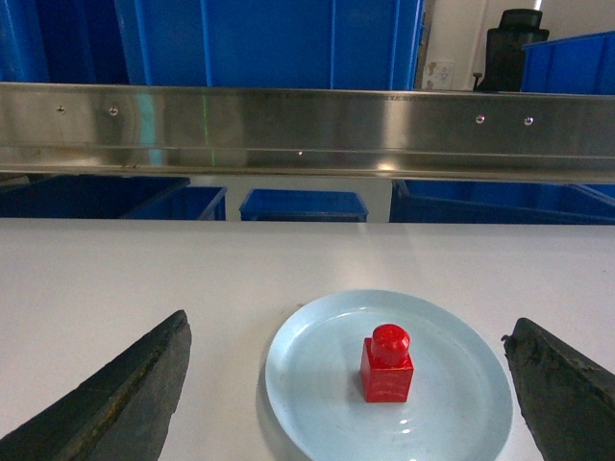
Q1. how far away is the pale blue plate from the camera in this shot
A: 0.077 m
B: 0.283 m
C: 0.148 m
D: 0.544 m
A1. B

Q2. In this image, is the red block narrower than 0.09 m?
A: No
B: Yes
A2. B

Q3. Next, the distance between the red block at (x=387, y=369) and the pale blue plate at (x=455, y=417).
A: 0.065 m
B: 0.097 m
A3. A

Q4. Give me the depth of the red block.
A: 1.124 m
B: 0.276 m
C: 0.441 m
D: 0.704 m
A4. B

